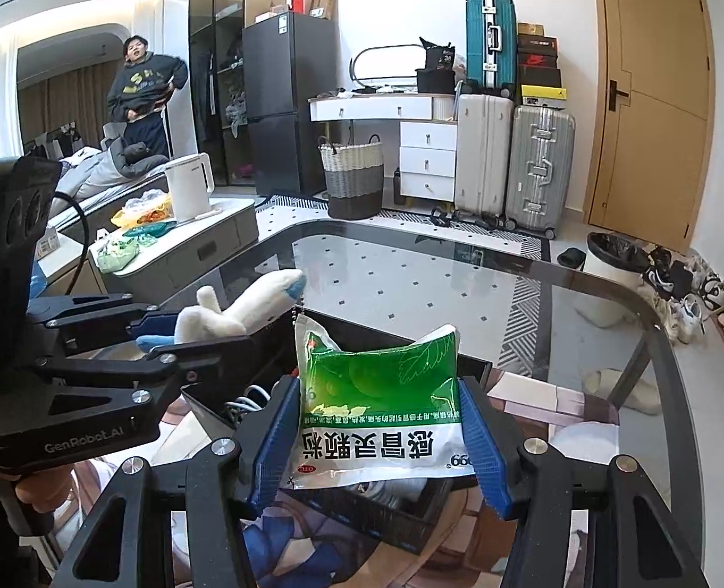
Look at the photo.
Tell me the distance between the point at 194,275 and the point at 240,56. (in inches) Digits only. 85.4
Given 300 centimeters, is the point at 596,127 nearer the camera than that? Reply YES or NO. YES
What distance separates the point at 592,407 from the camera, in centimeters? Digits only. 23.3
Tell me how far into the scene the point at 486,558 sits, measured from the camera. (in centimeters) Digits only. 14.4
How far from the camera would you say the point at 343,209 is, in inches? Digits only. 72.9
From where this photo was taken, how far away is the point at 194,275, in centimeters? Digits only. 92.9
